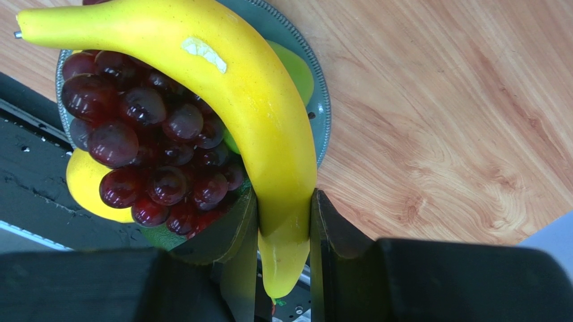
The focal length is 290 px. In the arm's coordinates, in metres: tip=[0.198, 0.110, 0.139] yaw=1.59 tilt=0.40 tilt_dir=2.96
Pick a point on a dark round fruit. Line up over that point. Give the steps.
Dark round fruit: at (112, 141)
Spot straight below the gripper: (281, 193)
Gap right in the image: about -0.070 m
Gap up in the image: about 0.037 m
Image right, in the arm's axes = (cos(yaw), sin(yaw)) = (cos(1.59), sin(1.59)) = (-0.019, 1.000)
Image up, in the arm's axes = (-sin(yaw), cos(yaw)) = (-1.000, -0.019)
Move = gap right * image right + gap up * image up = -0.070 * (-0.019, 1.000) + 0.037 * (-1.000, -0.019) = (-0.036, -0.071) m
Goal = tip + move = (0.198, 0.110) + (-0.036, -0.071) = (0.162, 0.039) m
Distance to move = sqrt((-0.036)^2 + (-0.071)^2) = 0.080 m
Lined up to begin with (within 0.02 m)? 0.080 >= 0.02, so no
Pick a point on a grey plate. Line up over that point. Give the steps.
Grey plate: at (271, 23)
Spot straight below the gripper: (281, 193)
Gap right in the image: about 0.001 m
Gap up in the image: about 0.075 m
Image right, in the arm's axes = (cos(yaw), sin(yaw)) = (cos(1.59), sin(1.59)) = (-0.019, 1.000)
Image up, in the arm's axes = (-sin(yaw), cos(yaw)) = (-1.000, -0.019)
Move = gap right * image right + gap up * image up = 0.001 * (-0.019, 1.000) + 0.075 * (-1.000, -0.019) = (-0.075, 0.000) m
Goal = tip + move = (0.198, 0.110) + (-0.075, 0.000) = (0.123, 0.110) m
Distance to move = sqrt((-0.075)^2 + 0.000^2) = 0.075 m
Lined up to begin with (within 0.02 m)? 0.075 >= 0.02, so no
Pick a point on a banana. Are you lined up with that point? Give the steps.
Banana: at (190, 37)
Spot straight below the gripper: (281, 193)
Gap right in the image: about -0.030 m
Gap up in the image: about 0.078 m
Image right, in the arm's axes = (cos(yaw), sin(yaw)) = (cos(1.59), sin(1.59)) = (-0.019, 1.000)
Image up, in the arm's axes = (-sin(yaw), cos(yaw)) = (-1.000, -0.019)
Move = gap right * image right + gap up * image up = -0.030 * (-0.019, 1.000) + 0.078 * (-1.000, -0.019) = (-0.077, -0.031) m
Goal = tip + move = (0.198, 0.110) + (-0.077, -0.031) = (0.121, 0.079) m
Distance to move = sqrt((-0.077)^2 + (-0.031)^2) = 0.083 m
Lined up (within 0.02 m)? 0.083 >= 0.02, so no
